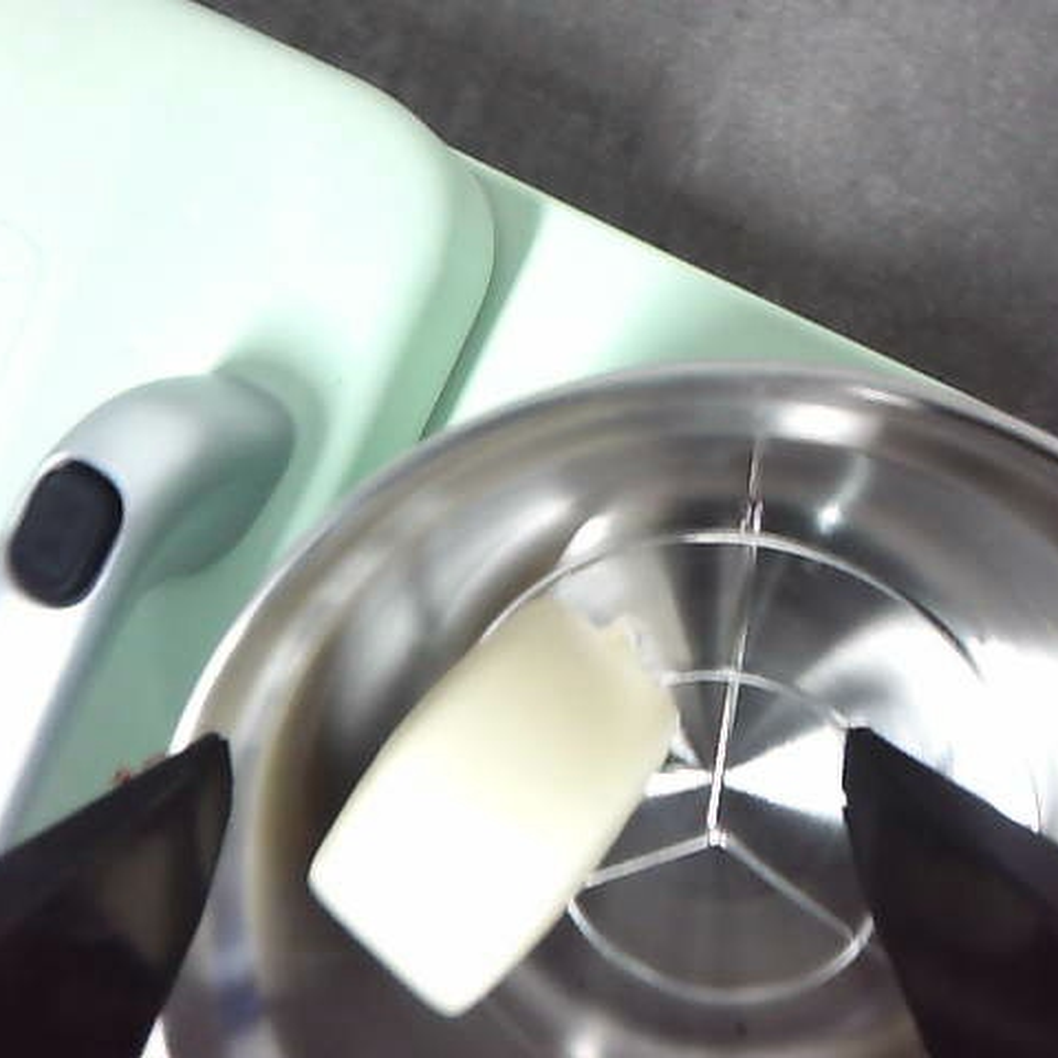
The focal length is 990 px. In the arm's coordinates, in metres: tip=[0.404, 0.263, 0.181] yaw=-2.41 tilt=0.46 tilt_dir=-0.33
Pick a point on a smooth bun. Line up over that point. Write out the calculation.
Smooth bun: at (494, 807)
Spot straight below the gripper: (572, 738)
Error right in the picture: about -0.011 m
Error up in the picture: about -0.009 m
Picture right, in the arm's axes = (cos(yaw), sin(yaw)) = (cos(-2.41), sin(-2.41)) = (-0.744, -0.668)
Picture up, in the arm's axes = (-sin(yaw), cos(yaw)) = (0.668, -0.744)
Move = error right * picture right + error up * picture up = -0.011 * (-0.744, -0.668) + (-0.009) * (0.668, -0.744) = (0.002, 0.014) m
New position = tip + move = (0.404, 0.263) + (0.002, 0.014) = (0.406, 0.277) m
Distance to move = sqrt(0.002^2 + 0.014^2) = 0.014 m
Lined up to begin with (within 0.02 m)? 0.014 < 0.02, so yes
